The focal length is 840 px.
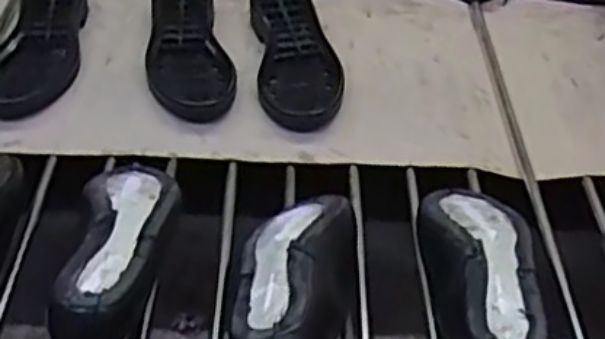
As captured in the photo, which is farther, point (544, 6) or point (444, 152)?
point (544, 6)

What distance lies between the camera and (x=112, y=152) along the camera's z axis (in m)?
0.844

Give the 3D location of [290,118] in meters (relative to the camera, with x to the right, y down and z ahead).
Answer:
(-0.013, -0.053, 0.874)

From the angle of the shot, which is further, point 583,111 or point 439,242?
point 583,111

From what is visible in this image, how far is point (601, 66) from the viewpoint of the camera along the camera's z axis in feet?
3.187

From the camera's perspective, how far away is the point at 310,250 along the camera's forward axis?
635 mm

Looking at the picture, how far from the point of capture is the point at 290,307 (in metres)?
0.562

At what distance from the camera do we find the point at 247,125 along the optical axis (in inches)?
34.18

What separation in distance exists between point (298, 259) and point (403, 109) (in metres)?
0.324

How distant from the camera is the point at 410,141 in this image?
33.62 inches

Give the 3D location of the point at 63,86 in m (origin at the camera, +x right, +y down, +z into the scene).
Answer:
(-0.261, -0.091, 0.917)

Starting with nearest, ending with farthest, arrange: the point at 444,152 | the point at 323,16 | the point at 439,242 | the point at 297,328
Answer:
the point at 297,328, the point at 439,242, the point at 444,152, the point at 323,16

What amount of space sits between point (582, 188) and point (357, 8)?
0.386 meters

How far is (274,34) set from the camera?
3.157 feet

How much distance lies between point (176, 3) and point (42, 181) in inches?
11.69

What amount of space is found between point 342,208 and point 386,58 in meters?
0.319

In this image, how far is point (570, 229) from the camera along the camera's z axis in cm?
77.5

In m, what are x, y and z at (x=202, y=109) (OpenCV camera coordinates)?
(-0.104, -0.063, 0.879)

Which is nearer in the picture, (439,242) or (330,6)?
(439,242)

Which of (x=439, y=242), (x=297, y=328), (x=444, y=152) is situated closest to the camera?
(x=297, y=328)

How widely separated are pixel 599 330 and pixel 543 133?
236 millimetres

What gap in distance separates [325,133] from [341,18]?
0.738ft

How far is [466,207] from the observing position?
72.1 centimetres
